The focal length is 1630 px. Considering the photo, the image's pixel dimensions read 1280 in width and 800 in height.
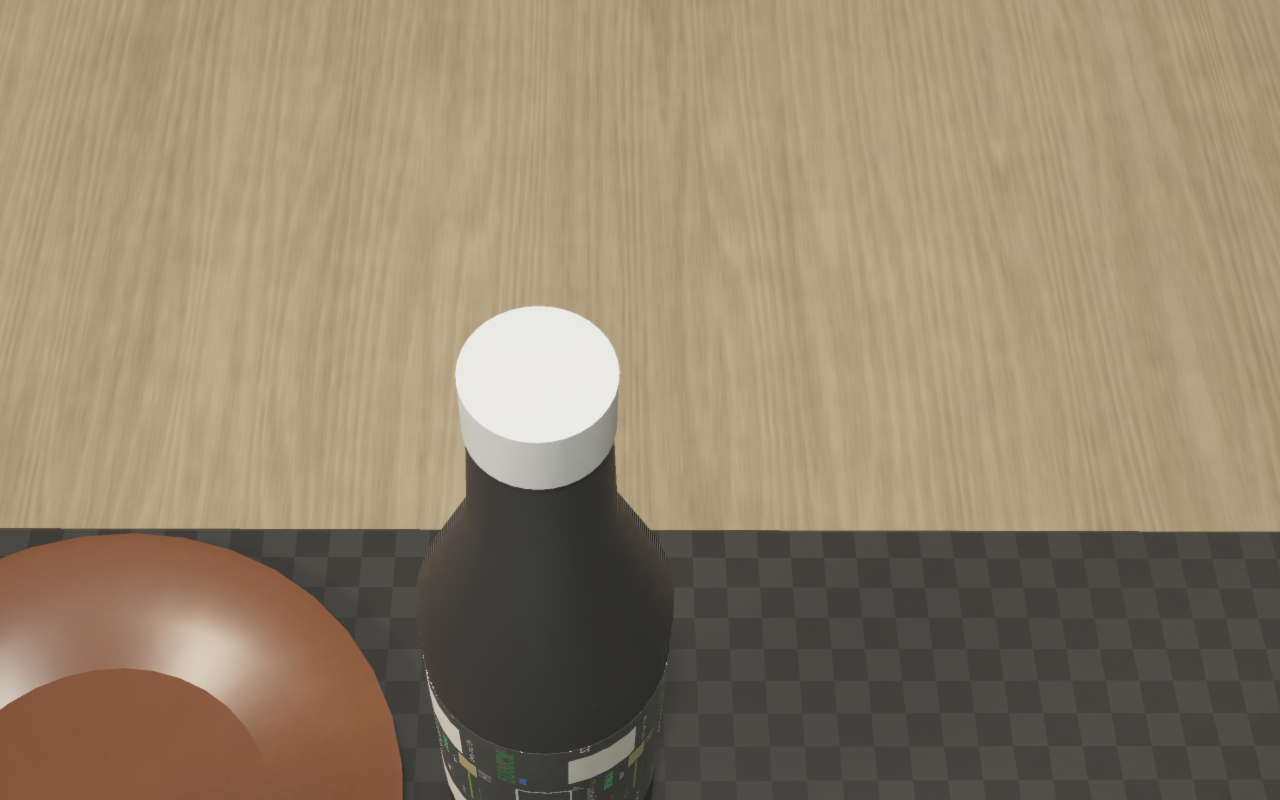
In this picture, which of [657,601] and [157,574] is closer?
[657,601]

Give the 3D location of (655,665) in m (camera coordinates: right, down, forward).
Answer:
(0.004, 0.061, 0.374)

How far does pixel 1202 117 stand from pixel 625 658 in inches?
65.64

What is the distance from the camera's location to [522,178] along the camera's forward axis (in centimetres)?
177.1

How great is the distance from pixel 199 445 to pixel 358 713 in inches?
44.98

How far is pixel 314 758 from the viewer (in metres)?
0.49

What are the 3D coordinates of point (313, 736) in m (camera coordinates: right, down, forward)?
(-0.098, 0.101, 0.490)

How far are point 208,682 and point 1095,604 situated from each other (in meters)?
0.28

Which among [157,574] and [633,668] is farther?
[157,574]

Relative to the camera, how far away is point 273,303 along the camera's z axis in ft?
5.48

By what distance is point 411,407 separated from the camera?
1.61m

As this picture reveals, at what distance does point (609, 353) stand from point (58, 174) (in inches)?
62.71

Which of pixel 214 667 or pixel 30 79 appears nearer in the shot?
pixel 214 667

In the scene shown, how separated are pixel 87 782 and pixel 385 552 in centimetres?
11.4

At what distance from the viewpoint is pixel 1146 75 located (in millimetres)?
1885

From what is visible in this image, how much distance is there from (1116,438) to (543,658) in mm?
1360

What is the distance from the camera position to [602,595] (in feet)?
1.13

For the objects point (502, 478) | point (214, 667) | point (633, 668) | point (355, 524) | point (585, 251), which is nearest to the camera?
point (502, 478)

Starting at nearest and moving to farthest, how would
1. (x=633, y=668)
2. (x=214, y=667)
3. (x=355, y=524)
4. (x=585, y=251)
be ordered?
1. (x=633, y=668)
2. (x=214, y=667)
3. (x=355, y=524)
4. (x=585, y=251)

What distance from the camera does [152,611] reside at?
510mm

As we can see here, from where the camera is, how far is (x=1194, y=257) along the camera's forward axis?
174.4 cm

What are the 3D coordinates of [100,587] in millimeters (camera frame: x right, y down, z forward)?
(-169, 59, 511)

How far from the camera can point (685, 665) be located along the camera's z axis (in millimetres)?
518
